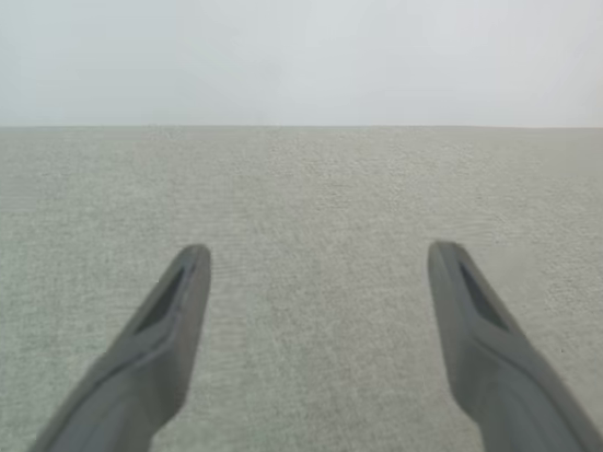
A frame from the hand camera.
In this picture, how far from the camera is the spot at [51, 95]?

48.9 centimeters

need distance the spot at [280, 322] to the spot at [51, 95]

39.1 centimeters

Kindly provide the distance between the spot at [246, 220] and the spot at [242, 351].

8.6 centimeters

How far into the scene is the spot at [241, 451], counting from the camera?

15.9 centimeters

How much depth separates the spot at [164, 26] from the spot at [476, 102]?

15.3 centimeters

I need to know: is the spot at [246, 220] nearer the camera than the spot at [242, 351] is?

nope

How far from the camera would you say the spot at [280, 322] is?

20.5 centimeters

